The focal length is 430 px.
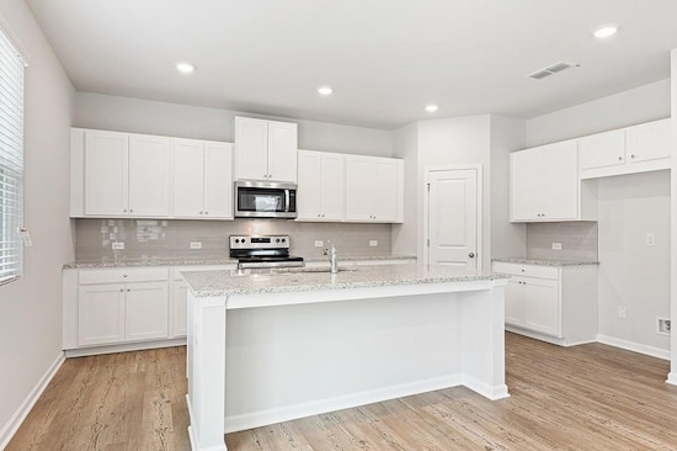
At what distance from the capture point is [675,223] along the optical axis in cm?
346

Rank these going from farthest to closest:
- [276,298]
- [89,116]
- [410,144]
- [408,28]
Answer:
[410,144]
[89,116]
[408,28]
[276,298]

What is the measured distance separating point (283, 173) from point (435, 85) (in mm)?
1963

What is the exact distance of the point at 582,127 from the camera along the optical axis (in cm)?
488

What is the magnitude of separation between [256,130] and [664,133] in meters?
4.00

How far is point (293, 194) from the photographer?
5.20 metres

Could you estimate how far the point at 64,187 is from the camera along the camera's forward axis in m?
4.02

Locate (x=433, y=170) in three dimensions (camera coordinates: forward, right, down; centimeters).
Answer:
(554, 122, -70)

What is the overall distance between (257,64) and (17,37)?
5.60 feet

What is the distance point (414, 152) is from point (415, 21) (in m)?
2.78

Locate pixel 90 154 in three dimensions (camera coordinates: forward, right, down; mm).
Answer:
(4328, -2468, -703)

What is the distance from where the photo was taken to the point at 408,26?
3089 millimetres

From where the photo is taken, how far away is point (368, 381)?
3014mm

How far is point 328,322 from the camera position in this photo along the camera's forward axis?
2880 millimetres

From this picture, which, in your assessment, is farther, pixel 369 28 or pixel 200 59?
pixel 200 59

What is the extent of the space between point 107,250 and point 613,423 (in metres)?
4.73

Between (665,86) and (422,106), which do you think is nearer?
(665,86)

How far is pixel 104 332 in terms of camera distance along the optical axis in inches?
163

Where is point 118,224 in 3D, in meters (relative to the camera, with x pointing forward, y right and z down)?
(4.70, -2.38, -0.01)

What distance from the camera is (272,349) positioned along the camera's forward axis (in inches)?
107

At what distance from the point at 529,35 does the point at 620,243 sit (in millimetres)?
2604

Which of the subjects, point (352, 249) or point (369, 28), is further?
point (352, 249)

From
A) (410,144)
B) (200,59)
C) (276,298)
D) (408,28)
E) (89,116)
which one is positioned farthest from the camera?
(410,144)
